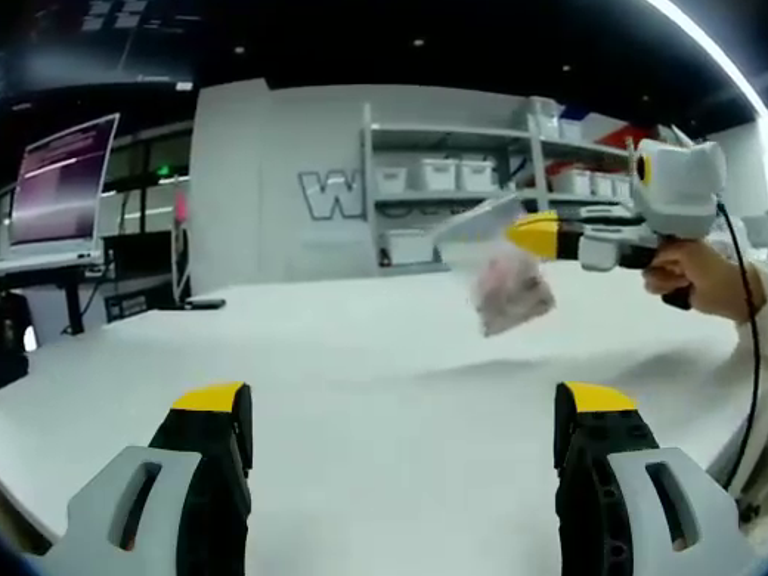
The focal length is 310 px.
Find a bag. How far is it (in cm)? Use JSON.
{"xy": [510, 291], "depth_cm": 26.9}
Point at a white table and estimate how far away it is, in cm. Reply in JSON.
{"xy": [368, 341], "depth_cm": 38.1}
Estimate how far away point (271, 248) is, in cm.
273.2
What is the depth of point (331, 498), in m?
0.110
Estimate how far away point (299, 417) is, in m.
0.191
